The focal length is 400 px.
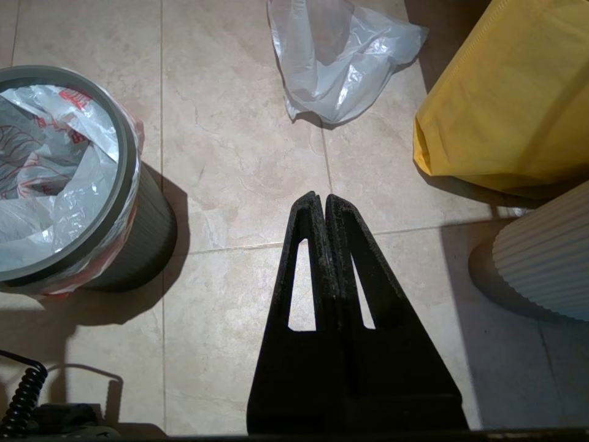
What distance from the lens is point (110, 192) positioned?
42.8 cm

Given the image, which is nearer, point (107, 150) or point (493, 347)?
point (107, 150)

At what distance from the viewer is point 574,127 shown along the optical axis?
0.465 metres

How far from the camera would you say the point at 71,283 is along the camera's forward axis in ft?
1.421

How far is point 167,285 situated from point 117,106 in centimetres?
32.0

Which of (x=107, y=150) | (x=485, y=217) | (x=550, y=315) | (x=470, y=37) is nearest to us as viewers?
(x=107, y=150)

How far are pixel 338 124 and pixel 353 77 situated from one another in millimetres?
92

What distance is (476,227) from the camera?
68.6cm

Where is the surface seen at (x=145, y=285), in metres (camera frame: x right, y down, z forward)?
(-0.250, 0.109, 0.664)

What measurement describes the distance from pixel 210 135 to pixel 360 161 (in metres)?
0.285

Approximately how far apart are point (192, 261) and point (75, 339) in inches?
8.77

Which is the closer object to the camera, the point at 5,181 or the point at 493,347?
the point at 5,181

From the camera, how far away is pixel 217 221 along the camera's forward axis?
697 mm

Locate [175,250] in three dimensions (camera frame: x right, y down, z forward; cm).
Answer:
(-20.5, 5.0, 68.2)

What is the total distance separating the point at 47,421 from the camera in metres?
0.496

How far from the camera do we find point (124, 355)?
0.631 meters

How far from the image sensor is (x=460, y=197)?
0.702 metres

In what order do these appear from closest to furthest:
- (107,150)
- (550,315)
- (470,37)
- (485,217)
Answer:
1. (107,150)
2. (470,37)
3. (550,315)
4. (485,217)

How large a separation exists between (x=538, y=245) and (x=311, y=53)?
444mm

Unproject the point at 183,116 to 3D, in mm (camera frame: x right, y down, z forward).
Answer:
(-213, -200, 760)

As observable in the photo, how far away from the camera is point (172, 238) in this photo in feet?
2.156

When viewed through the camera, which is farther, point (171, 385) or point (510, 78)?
point (171, 385)

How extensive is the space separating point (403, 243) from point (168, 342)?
42.4 cm
